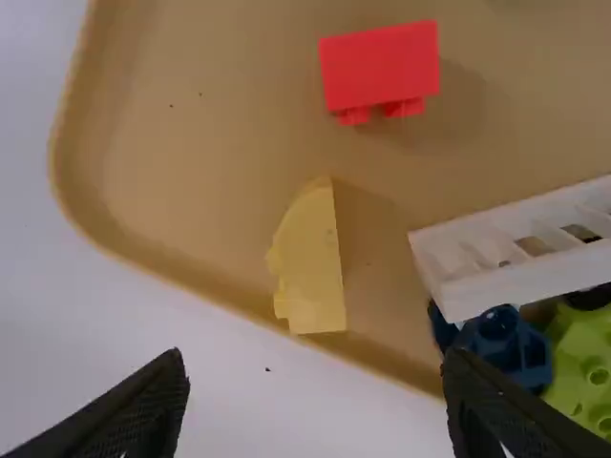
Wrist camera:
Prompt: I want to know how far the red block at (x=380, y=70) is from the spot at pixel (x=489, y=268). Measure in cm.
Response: 7 cm

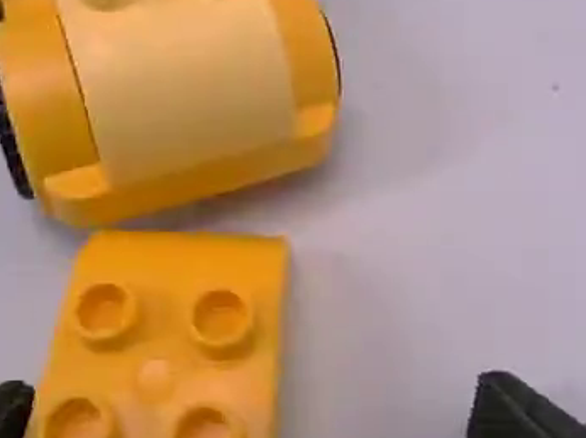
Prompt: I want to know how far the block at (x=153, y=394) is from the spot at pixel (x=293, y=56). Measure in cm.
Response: 6 cm

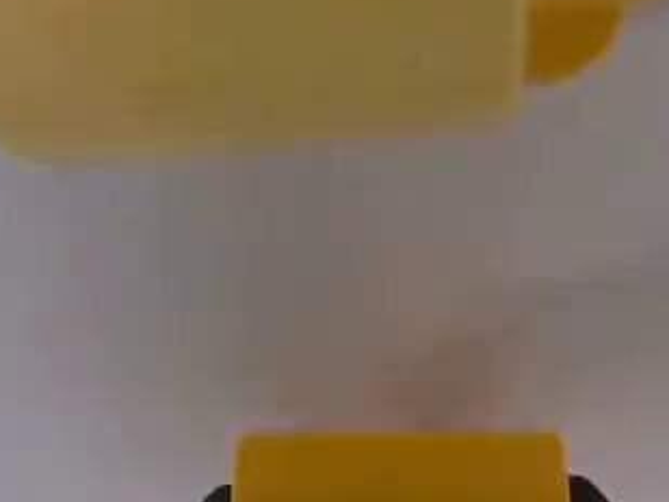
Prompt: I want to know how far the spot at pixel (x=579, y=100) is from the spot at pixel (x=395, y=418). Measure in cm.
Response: 5 cm

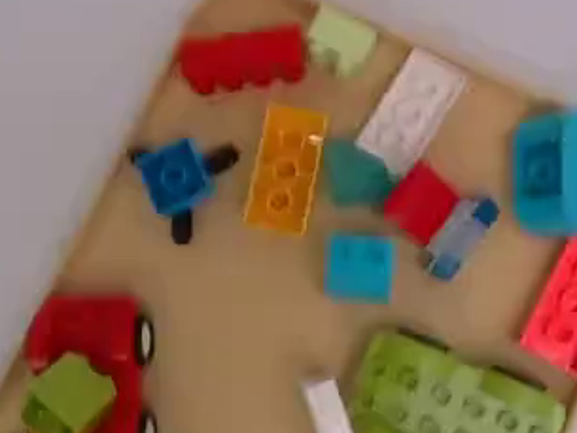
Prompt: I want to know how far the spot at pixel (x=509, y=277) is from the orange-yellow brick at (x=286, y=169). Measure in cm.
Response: 13 cm

